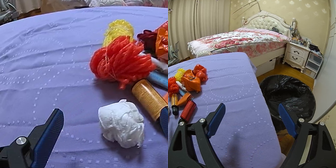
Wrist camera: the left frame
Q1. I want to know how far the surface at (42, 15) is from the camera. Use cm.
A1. That's 44.6 centimeters.

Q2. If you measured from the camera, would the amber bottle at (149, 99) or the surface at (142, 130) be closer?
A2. The nearer one is the surface at (142, 130).

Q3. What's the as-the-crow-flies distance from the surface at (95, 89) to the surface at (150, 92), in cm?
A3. Roughly 7.2 centimeters in a straight line.

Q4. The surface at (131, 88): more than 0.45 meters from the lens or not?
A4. no

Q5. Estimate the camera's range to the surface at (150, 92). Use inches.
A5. Approximately 5.8 inches.

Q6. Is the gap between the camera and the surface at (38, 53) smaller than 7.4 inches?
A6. no

